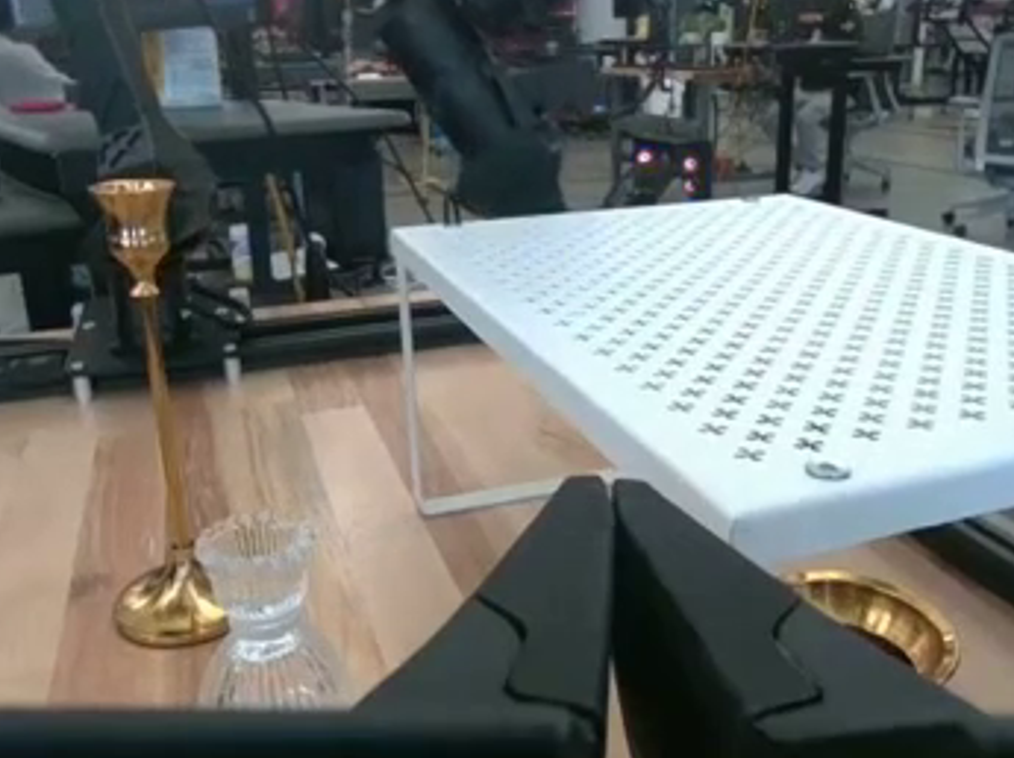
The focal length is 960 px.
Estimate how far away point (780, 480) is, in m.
0.200
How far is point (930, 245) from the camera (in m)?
0.408
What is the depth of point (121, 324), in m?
0.708
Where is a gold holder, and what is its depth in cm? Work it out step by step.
Position in the image: (169, 615)
Endpoints: (147, 181), (173, 645)
Span in the image = √((173 − 147)² + (645 − 181)²) = 465 px
Physical span ≈ 19.4 cm
Depth = focal length × physical span ÷ span in the image = 960 × 19.4 ÷ 465 = 40.1 cm
